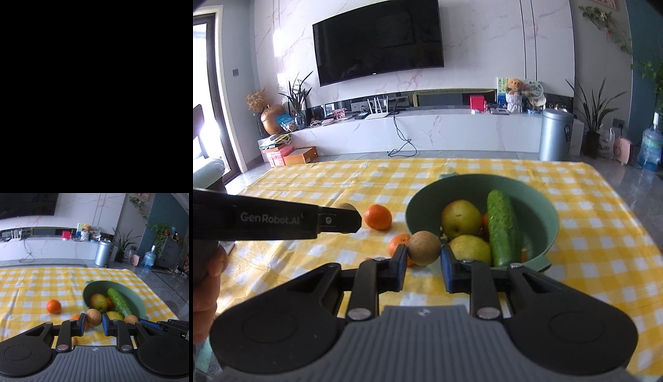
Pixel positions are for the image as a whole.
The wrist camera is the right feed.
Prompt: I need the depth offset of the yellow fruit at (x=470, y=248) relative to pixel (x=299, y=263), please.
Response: Looks like -7.5 centimeters.

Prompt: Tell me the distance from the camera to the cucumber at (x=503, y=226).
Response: The depth is 24.5 centimeters.

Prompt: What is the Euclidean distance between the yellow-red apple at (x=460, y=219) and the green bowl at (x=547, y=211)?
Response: Roughly 12.3 centimeters.

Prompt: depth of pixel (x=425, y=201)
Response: The camera is 32.0 centimeters from pixel (x=425, y=201).

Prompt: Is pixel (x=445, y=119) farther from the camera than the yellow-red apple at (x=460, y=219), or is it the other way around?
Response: I'd go with pixel (x=445, y=119).

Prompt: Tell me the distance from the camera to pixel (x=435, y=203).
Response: 33.3 centimeters, roughly.

